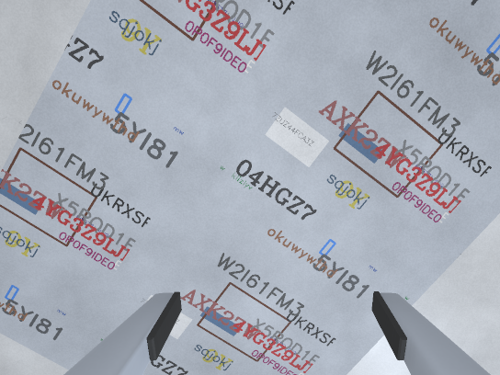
Question: Looking at the image, is the spot at (165, 31) situated on the gripper's left or right?
Answer: From what I can see, left.

Question: Looking at the image, is the spot at (164, 19) situated on the gripper's left or right?
Answer: From what I can see, left.

Question: What two moves in the plane normal to the approach direction would put the TCP in line with the sheet of paper located at (270, 162)?
Answer: Move the gripper 0.3 cm to the left and 4.9 cm up.

Question: In the camera on the hand, the spot at (165, 31) is how much up or down from the gripper center line?
Answer: About 10.6 cm up.

Question: what depth is the sheet of paper located at (270, 162) at
Answer: 11.9 cm, roughly.

Question: how much further forward from the gripper tips to the spot at (164, 19)
Answer: Roughly 3.7 cm ahead of the tips.

